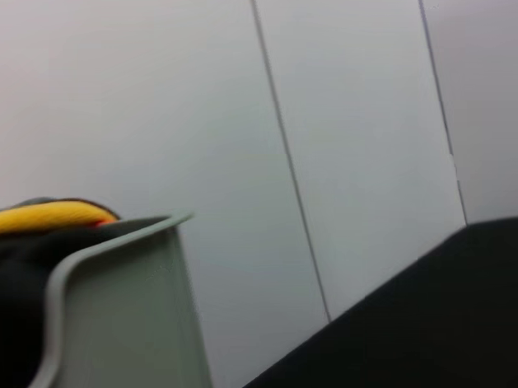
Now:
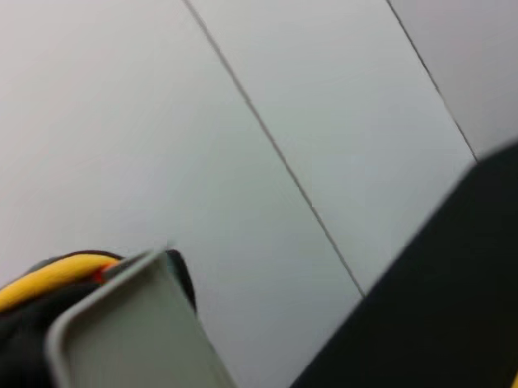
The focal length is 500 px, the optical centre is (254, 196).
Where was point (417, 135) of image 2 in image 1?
[420, 184]
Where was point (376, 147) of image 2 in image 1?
[381, 184]
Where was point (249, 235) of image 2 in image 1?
[238, 232]
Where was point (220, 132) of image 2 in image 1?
[241, 124]
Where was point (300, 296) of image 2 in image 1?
[269, 306]
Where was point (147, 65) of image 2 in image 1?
[191, 37]
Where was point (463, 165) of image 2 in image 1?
[453, 228]
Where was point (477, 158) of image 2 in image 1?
[468, 224]
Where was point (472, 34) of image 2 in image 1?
[500, 105]
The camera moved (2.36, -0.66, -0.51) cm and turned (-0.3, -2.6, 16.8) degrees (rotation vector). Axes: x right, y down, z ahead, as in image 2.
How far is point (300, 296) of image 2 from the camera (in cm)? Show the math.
Same point in image 1: (269, 306)
Lens distortion: small
Corrected for the turn = (269, 306) rotated by (0.3, 2.6, -16.8) degrees = (322, 291)
Disparity in x = 322 - 300 = 22 px
Pixels from centre = 322 - 254 = 68 px
Depth = (focal length × move right - pixels from centre × move ahead) / disparity = (500 × 2.36 - 68 × (-0.51)) / 22 = (1180 - (-34.68)) / 22 = 1214.68 / 22 = 55.2 cm
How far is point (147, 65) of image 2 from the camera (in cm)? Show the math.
Same point in image 1: (191, 37)
Lens distortion: small
Corrected for the turn = (191, 37) rotated by (0.3, 2.6, -16.8) degrees = (170, 57)
Disparity in x = 170 - 147 = 23 px
Pixels from centre = 170 - 254 = -84 px
Depth = (focal length × move right - pixels from centre × move ahead) / disparity = (500 × 2.36 - (-84) × (-0.51)) / 23 = (1180 - 42.84) / 23 = 1137.16 / 23 = 49.4 cm
